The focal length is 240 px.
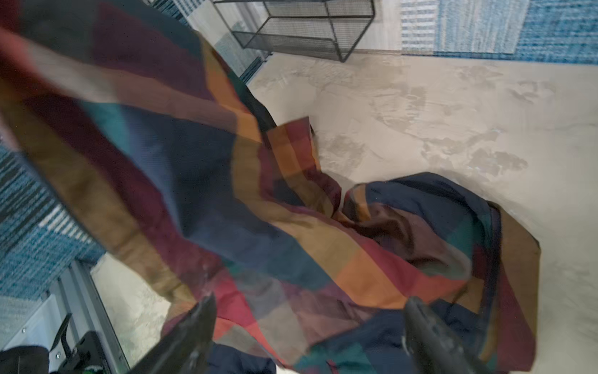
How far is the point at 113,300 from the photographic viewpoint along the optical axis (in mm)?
488

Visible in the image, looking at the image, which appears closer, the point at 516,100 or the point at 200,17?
the point at 516,100

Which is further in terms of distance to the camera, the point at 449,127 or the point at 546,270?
the point at 449,127

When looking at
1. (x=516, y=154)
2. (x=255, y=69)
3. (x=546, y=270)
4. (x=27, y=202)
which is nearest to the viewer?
(x=546, y=270)

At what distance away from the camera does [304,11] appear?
564mm

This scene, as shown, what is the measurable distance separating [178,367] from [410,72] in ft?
1.726

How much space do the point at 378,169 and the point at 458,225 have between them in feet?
0.477

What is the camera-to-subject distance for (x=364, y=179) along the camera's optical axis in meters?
0.387

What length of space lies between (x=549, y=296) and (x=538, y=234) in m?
0.061

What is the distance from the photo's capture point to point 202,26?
0.630m

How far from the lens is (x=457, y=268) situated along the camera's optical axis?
0.242m

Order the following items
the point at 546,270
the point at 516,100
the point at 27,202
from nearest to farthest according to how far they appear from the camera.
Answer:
the point at 546,270 → the point at 516,100 → the point at 27,202

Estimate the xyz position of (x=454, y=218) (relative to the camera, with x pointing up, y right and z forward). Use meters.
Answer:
(-0.033, 0.178, 0.272)

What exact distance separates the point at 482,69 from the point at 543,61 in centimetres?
9.5

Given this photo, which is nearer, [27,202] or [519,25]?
[519,25]

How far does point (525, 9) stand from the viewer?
0.342 m

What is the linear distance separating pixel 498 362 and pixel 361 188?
0.208m

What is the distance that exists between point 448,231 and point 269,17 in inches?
25.81

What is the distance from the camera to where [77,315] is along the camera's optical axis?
506mm

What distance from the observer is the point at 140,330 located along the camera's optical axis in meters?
0.427

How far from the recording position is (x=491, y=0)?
358 millimetres

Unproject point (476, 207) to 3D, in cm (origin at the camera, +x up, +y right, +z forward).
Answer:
(-2.2, 20.4, 27.1)

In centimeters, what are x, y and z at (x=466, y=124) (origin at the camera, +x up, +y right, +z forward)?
(9.0, 25.9, 35.9)
